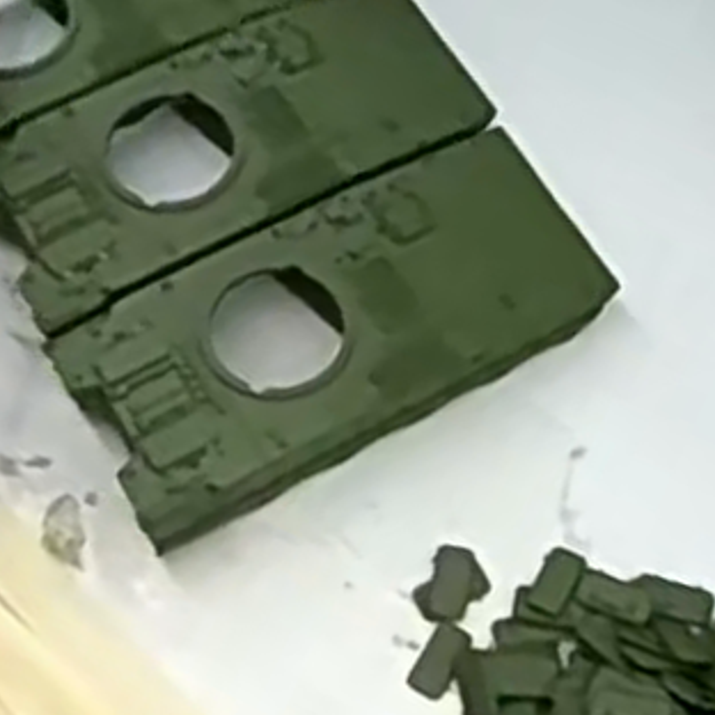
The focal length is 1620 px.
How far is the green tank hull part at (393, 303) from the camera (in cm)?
31.9
